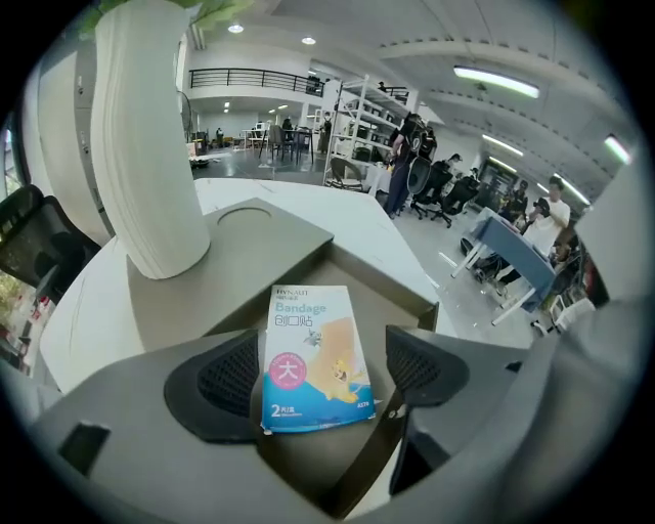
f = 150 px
Which is at a greater distance from the camera, the open grey container @ (416, 300) or point (432, 249)? point (432, 249)
With point (446, 329) as zero, what's the depth of point (453, 289)? Give it in centimeters. Digits only. 115.8
Which one is less deep in the scene, point (217, 293) or point (350, 161)? point (217, 293)
From where this photo was taken, how far away is point (373, 124)? Give it in centimeters. Digits only. 231.8
Estimate the camera's range to point (336, 211). Give it in centimeters. Digits only. 40.4
Measure the open grey container @ (416, 300) to point (336, 211), straight line. Give it in centimeters. Digits only. 30.3
Distance, point (217, 293) to point (453, 289)? Give it in centimeters. Digits only. 191.5
distance from point (446, 329) to point (373, 124)? Give it in centimeters. Digits only. 346.8
